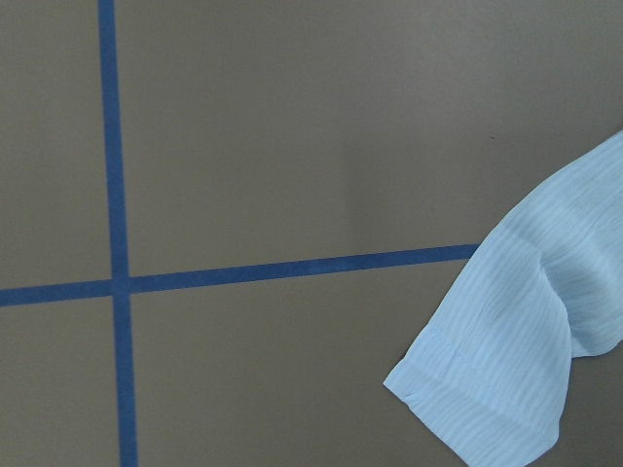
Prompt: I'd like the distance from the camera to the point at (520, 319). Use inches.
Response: Around 11.7 inches.

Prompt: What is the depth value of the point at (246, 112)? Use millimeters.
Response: The point at (246, 112) sits about 298 millimeters away.

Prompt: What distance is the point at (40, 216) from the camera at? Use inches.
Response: Around 10.6 inches.

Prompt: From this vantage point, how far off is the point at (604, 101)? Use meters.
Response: 0.345 meters, roughly.

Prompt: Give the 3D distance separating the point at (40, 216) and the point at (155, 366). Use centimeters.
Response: I get 11.3 centimeters.

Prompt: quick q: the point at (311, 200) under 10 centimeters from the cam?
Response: no

